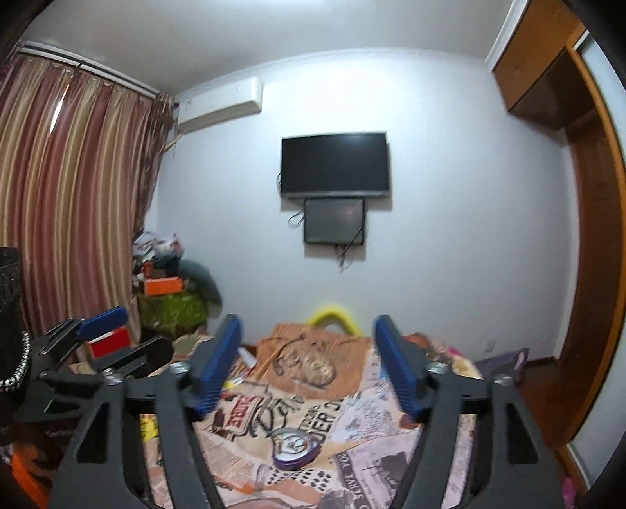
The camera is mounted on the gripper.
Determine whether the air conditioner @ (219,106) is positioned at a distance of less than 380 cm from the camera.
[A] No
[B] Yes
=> [B]
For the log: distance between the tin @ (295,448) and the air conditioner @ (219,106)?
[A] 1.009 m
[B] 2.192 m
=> [B]
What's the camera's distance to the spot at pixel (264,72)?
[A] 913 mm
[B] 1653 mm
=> [B]
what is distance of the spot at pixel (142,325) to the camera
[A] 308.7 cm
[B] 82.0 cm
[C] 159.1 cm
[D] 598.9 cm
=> [C]
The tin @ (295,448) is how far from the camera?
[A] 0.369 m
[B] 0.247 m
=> [A]
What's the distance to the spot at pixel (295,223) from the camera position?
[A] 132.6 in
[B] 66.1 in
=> [B]
